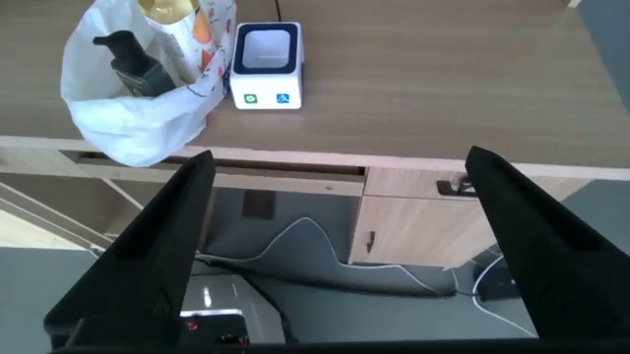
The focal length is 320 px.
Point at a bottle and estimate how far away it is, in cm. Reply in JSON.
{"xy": [141, 72], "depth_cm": 36.8}
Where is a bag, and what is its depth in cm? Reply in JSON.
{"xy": [139, 128], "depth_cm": 37.3}
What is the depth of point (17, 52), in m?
0.534
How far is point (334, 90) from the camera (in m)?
0.466
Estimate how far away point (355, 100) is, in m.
0.456
